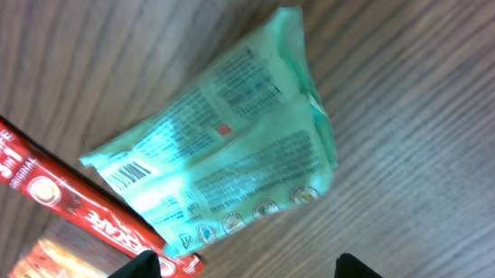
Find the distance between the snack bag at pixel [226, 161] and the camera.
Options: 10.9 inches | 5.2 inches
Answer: 5.2 inches
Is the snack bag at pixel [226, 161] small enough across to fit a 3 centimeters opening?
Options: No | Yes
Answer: No
